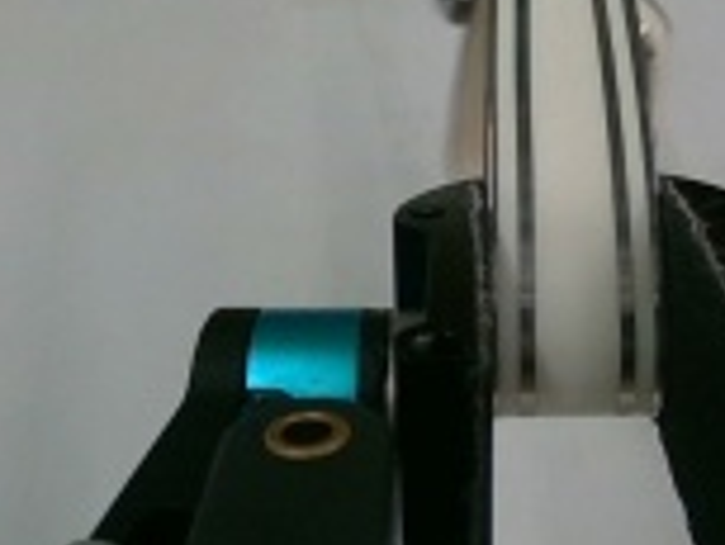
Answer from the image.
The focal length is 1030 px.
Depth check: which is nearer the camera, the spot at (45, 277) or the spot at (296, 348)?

The spot at (296, 348)

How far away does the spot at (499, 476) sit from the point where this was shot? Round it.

Around 9 inches

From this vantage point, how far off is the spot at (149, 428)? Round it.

Around 9 inches

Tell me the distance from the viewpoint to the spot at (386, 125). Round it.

Around 11 inches

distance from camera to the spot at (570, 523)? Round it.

Around 8 inches

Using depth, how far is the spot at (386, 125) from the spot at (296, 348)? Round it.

Around 8 inches

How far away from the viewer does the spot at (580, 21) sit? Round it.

Around 4 inches

